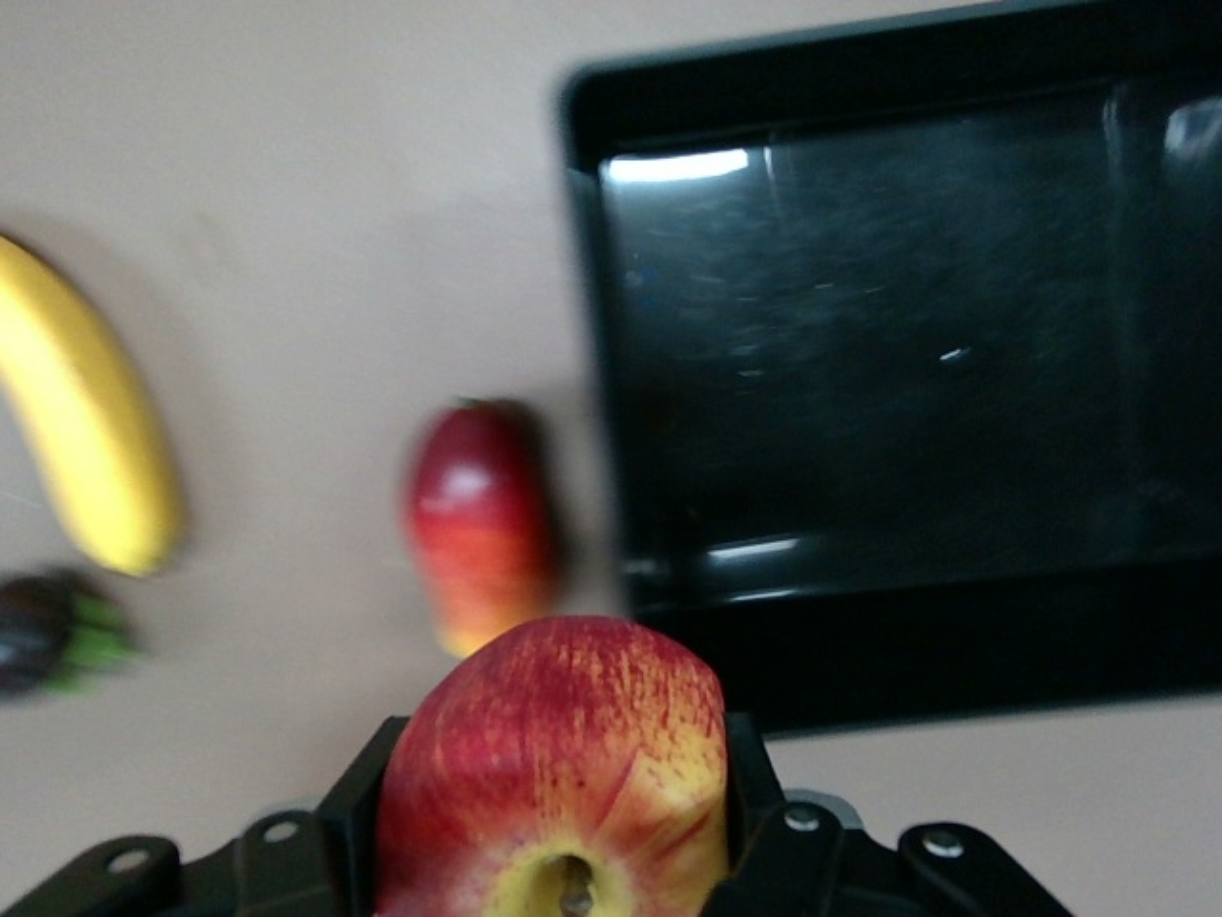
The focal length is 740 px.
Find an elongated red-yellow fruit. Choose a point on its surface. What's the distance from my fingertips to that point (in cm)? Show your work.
Where the fingertips would meet: pixel (570, 746), depth ~ 16.4 cm
Elongated red-yellow fruit: pixel (482, 520), depth ~ 29.9 cm
Ahead = object depth - fingertip depth = 29.9 - 16.4 = 13.5 cm
Right of the fingertips ~ -4.4 cm
Down from the fingertips ~ -4.1 cm
Total distance = sqrt(ahead**2 + right**2 + down**2) = sqrt(13.5**2 + (-4.4)**2 + (-4.1)**2) = 14.8 cm
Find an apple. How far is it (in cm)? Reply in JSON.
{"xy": [554, 765], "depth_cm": 13.3}
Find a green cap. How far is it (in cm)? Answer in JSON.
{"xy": [92, 640], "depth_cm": 35.7}
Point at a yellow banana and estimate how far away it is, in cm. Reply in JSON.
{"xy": [86, 430], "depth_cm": 32.1}
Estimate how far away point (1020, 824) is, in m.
0.396
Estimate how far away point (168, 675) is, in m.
0.388
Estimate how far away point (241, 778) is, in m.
0.403
